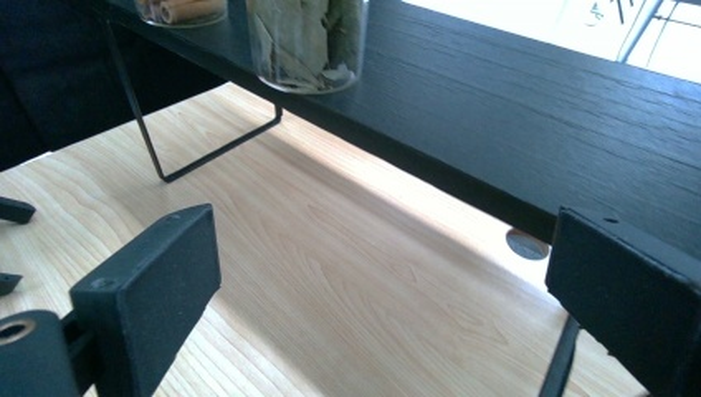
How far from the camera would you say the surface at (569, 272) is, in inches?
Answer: 3.4 in.
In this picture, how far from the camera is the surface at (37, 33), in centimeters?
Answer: 95.9 cm.
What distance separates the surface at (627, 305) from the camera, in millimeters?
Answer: 72 mm.
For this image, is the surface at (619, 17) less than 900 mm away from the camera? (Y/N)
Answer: N.
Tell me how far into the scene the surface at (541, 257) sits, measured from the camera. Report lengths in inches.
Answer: 15.8 in.
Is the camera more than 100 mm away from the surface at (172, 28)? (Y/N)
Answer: Y.
